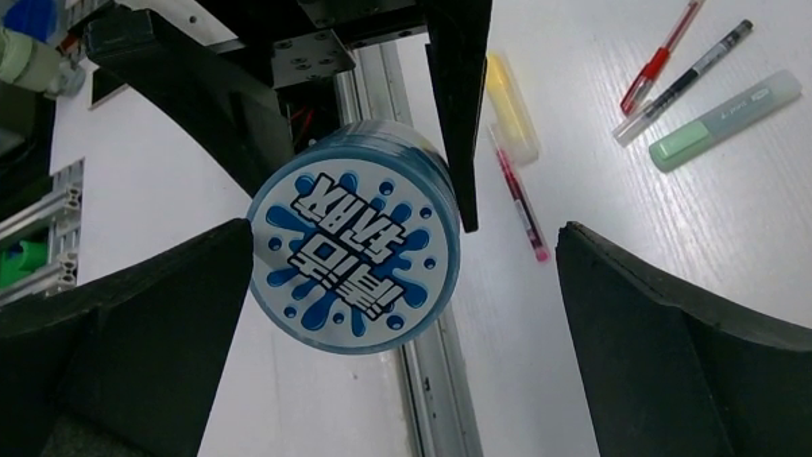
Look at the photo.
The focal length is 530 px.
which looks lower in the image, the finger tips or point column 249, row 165 The finger tips
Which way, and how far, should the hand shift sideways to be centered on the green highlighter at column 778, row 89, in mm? Right 279 mm
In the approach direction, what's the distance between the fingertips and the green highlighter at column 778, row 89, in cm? Around 22.5 cm
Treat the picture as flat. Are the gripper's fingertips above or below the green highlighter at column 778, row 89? Below
